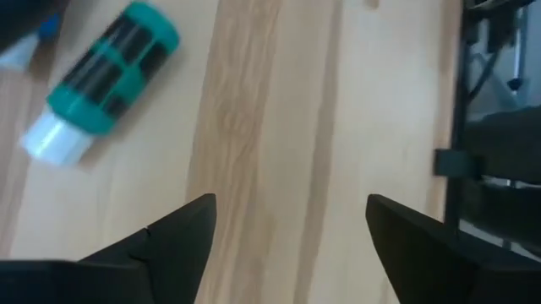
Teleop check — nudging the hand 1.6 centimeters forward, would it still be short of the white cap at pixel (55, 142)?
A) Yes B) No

A)

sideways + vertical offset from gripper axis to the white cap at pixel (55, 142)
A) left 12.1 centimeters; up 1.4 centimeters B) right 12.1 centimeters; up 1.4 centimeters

A)

